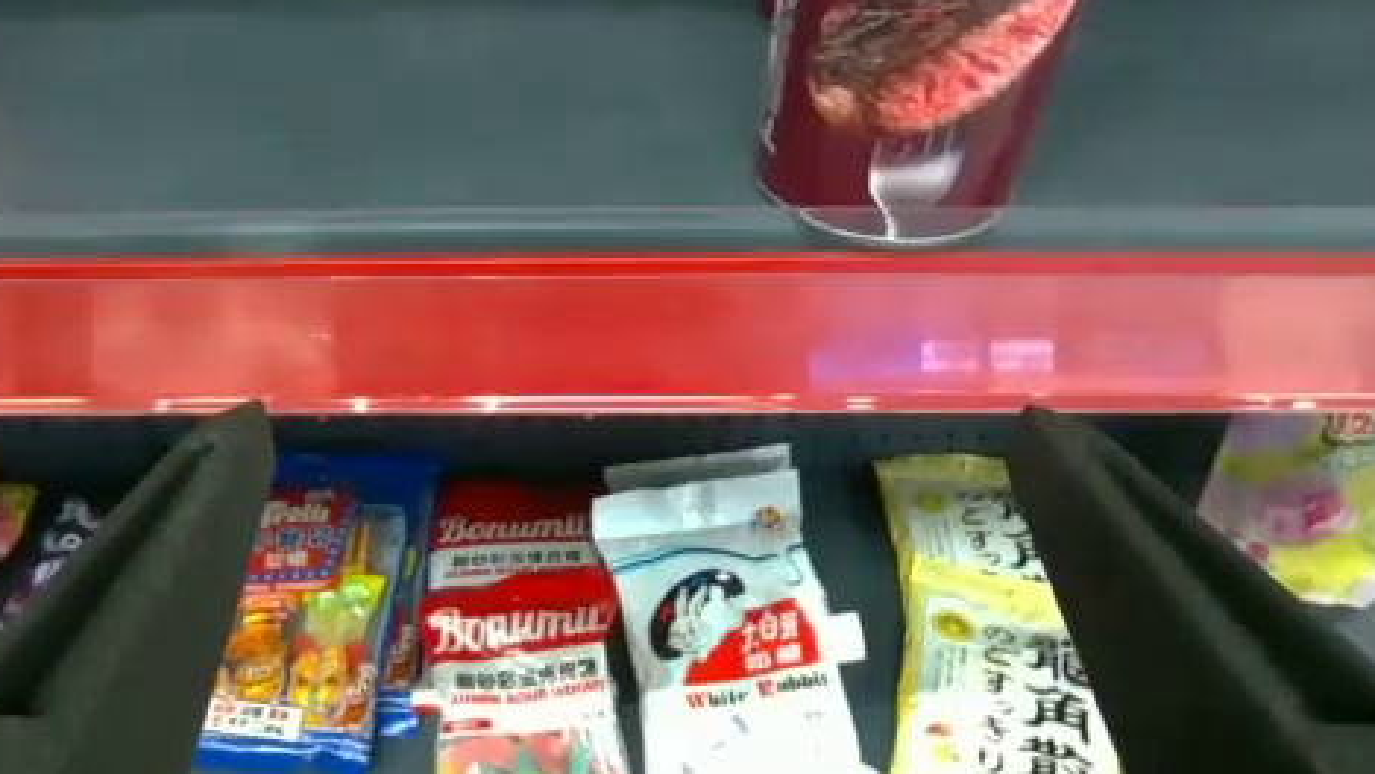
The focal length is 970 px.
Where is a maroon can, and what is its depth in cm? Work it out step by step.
Location: (904, 74)
Opposite edges: (766, 93), (1042, 93)
Apparent size = 1042 - 766 = 276 px
Real size ≈ 6.0 cm
Distance from the camera = focal length · real size / apparent size = 970 · 6.0 / 276 = 21.1 cm
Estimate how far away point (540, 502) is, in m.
0.699
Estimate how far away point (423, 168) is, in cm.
26.1
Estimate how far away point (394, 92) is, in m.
0.295
